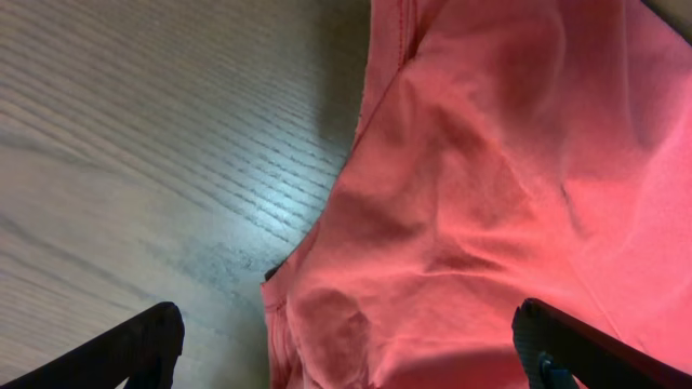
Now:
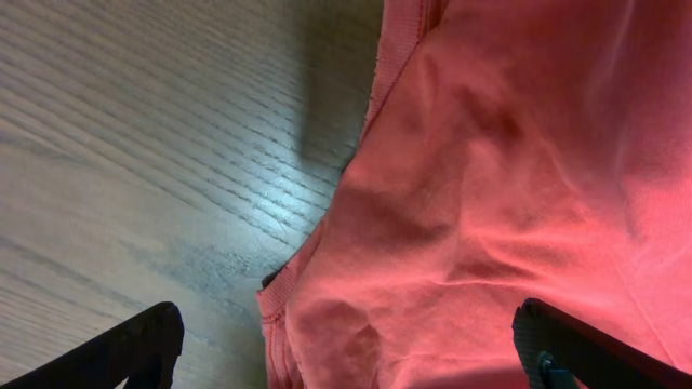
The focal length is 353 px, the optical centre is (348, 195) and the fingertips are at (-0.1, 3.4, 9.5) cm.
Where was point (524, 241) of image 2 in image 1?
[490, 237]
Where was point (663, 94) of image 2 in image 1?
[594, 115]
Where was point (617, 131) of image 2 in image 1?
[560, 144]
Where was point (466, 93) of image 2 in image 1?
[439, 112]
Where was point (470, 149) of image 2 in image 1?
[443, 159]
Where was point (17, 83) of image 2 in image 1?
[54, 101]
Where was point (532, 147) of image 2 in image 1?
[494, 157]
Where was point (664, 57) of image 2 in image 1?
[594, 85]
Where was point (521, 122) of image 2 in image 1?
[485, 136]
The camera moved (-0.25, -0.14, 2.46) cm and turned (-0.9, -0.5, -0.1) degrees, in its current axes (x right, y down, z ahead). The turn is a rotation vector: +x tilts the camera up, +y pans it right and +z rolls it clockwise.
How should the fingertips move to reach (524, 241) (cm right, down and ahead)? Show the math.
In image 1: (490, 237)
Lens distortion: small
Without the rotation = (490, 237) rotated by (0.9, 0.5, 0.1) degrees = (493, 232)
Shift in x = 493 - 524 = -31 px
Pixels from centre = 493 - 348 = 145 px
Depth = (focal length × move right - pixels from centre × move ahead) / shift = (353 × (-0.25) - 145 × 2.46) / (-31) = (-88.25 - 356.7) / (-31) = -444.95 / (-31) = 14.4 cm
Right of the camera = (x - centre x) × depth / focal length = (524 - 348) × 14.4 / 353 = 7.2 cm
Down from the camera = (y - centre y) × depth / focal length = (241 - 195) × 14.4 / 353 = 1.9 cm
Offset = (right, down, depth) - fingertips = (7.2, 1.9, 14.4) - (-0.1, 3.4, 9.5) = (7.3, -1.5, 4.9) cm
Between the fingers? no
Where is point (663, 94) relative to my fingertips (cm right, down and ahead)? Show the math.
In image 1: (594, 115)
Lens distortion: small
Without the rotation = (594, 115) rotated by (0.9, 0.5, 0.1) degrees = (600, 109)
Shift in x = 600 - 663 = -63 px
Pixels from centre = 600 - 348 = 252 px
Depth = (focal length × move right - pixels from centre × move ahead) / shift = (353 × (-0.25) - 252 × 2.46) / (-63) = (-88.25 - 619.92) / (-63) = -708.17 / (-63) = 11.2 cm
Right of the camera ≈ 10.2 cm
Down from the camera ≈ -3.2 cm
Offset = (right, down, depth) - fingertips = (10.2, -3.2, 11.2) - (-0.1, 3.4, 9.5) = (10.3, -6.6, 1.7) cm
Between the fingers? no
